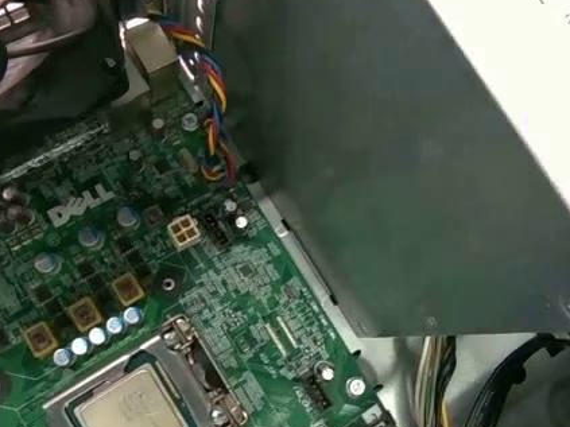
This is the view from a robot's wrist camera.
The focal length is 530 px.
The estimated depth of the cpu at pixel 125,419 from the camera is 193 millimetres.
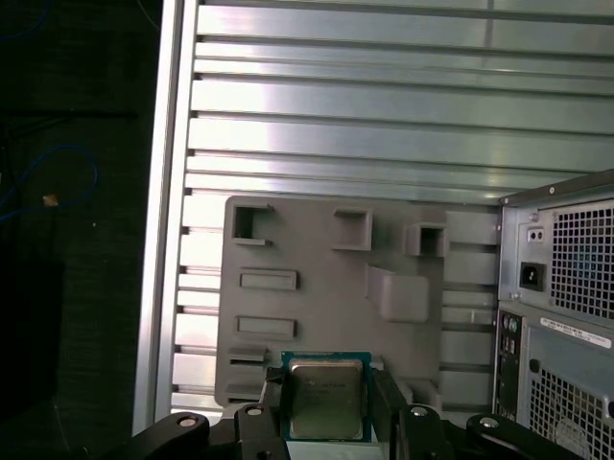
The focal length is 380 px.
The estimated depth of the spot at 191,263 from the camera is 383 millimetres.
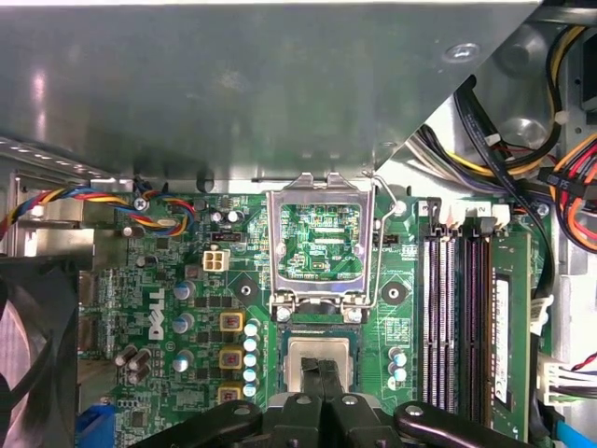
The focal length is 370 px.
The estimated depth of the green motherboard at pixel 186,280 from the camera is 191 millimetres.
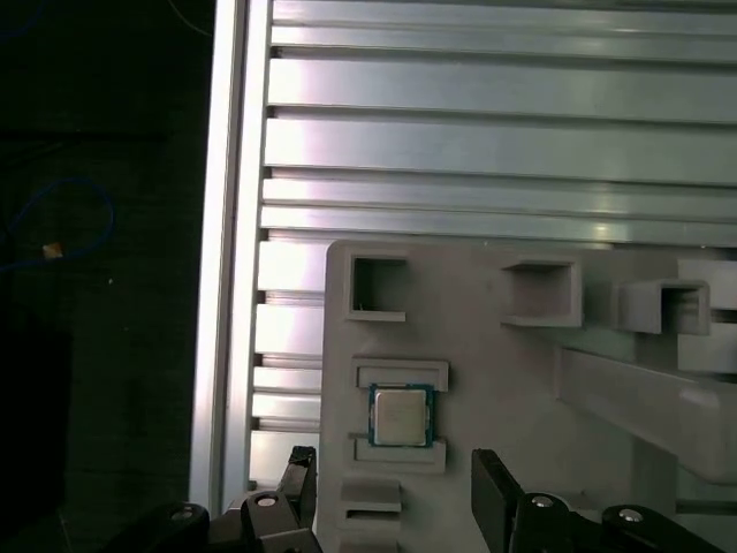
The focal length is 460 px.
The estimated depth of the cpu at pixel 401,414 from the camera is 264 millimetres.
